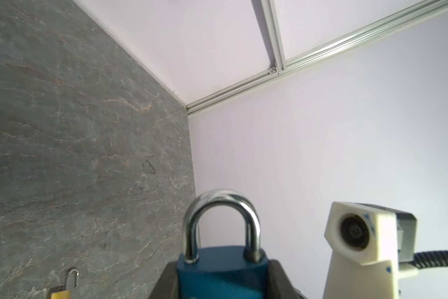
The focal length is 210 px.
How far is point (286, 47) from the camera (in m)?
0.71
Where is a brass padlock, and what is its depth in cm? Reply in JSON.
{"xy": [61, 297], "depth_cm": 27.8}
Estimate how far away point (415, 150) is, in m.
0.58
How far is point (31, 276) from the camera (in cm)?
26.3
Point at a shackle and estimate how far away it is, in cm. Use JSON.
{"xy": [213, 198], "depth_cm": 8.3}
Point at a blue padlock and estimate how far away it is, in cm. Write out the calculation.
Position in the image: (224, 275)
Edges: (177, 266), (266, 268)
Span in pixels = sqrt((266 - 177)^2 + (268 - 266)^2) = 89 px
True span ≈ 3.6 cm
Depth = focal length * true span / span in pixels = 210 * 3.6 / 89 = 8.5 cm
